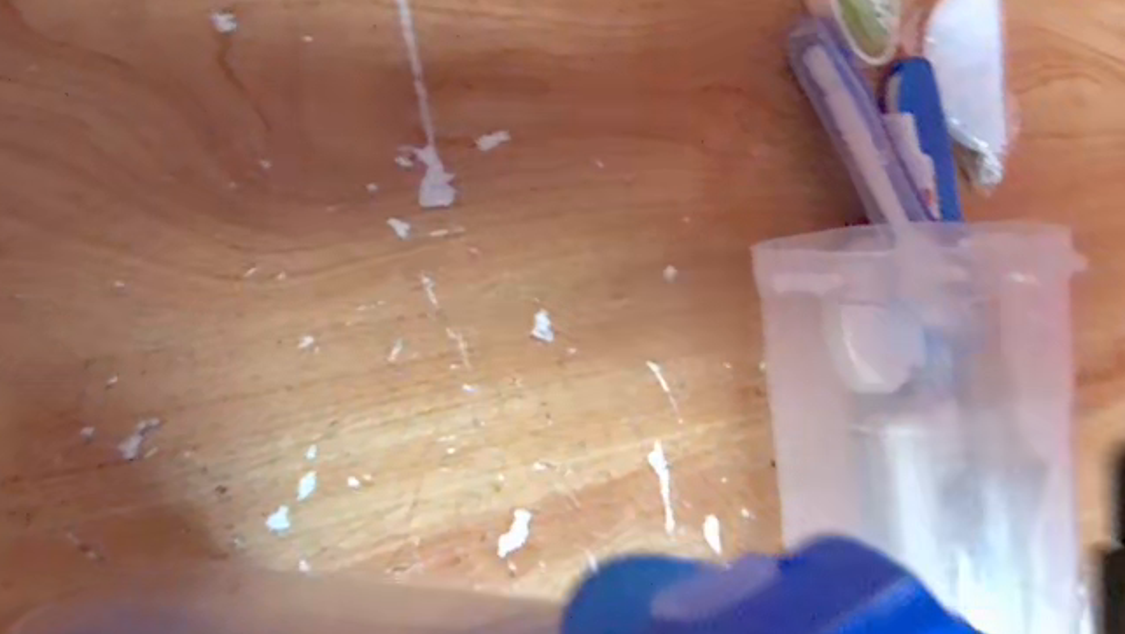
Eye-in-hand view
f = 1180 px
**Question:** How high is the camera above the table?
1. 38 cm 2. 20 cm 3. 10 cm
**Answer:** 2

